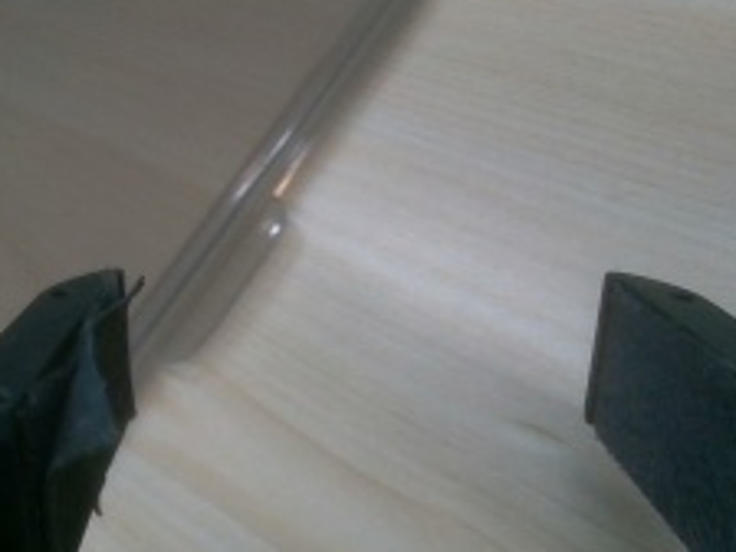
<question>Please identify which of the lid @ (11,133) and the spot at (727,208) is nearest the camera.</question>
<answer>spot at (727,208)</answer>
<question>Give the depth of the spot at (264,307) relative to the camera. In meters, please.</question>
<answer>0.159</answer>
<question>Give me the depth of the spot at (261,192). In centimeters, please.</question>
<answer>17.1</answer>
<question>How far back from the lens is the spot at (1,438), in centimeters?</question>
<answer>6.1</answer>
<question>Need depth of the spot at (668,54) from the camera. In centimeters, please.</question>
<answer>15.5</answer>
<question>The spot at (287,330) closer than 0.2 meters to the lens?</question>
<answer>Yes.</answer>
